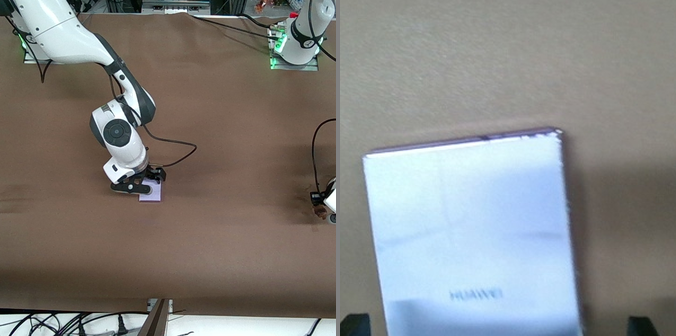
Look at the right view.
Camera-to-spot at 457,255 range?
Answer: 16.0 centimetres
Say the depth of the spot at 556,117.
Answer: 16.9 centimetres
How much distance separates the camera from the phone at pixel 474,247?
Answer: 15.9 centimetres
If I'm looking through this camera, how far away is the spot at 669,32?
Answer: 15.9 centimetres
is the camera less than 9 centimetres away from the spot at 590,219
(Y/N)
Answer: N
In three-dimensional space, how far apart are the spot at 536,268 and the phone at pixel 474,247?
Answer: 2.4 centimetres
Estimate the distance between the camera and the spot at 502,178.
Answer: 15.6 centimetres
